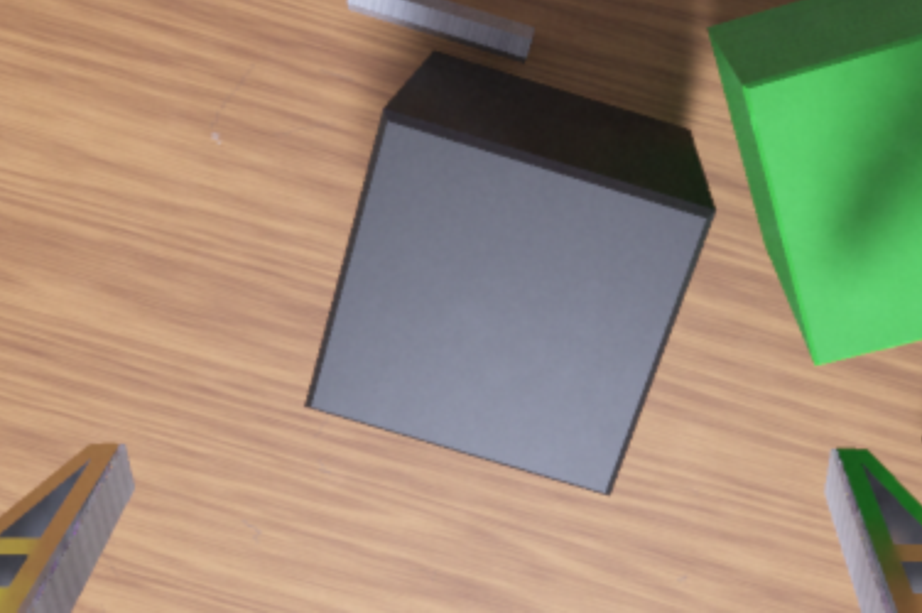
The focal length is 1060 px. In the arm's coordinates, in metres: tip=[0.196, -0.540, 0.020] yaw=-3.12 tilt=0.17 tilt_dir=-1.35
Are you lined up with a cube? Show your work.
Cube: pixel (513, 273)
Going straight down, the gripper lands at: (499, 363)
Offset right in the picture ≈ 0.002 m
Offset up in the picture ≈ 0.014 m
Picture right, in the arm's axes = (cos(yaw), sin(yaw)) = (cos(-3.12), sin(-3.12)) = (-1.000, -0.022)
Picture up, in the arm's axes = (-sin(yaw), cos(yaw)) = (0.022, -1.000)
Move = offset right * picture right + offset up * picture up = 0.002 * (-1.000, -0.022) + 0.014 * (0.022, -1.000) = (-0.002, -0.014) m
Goal = tip + move = (0.196, -0.540) + (-0.002, -0.014) = (0.194, -0.554) m
Distance to move = sqrt((-0.002)^2 + (-0.014)^2) = 0.014 m
Lined up (within 0.02 m)? 0.014 < 0.02, so yes
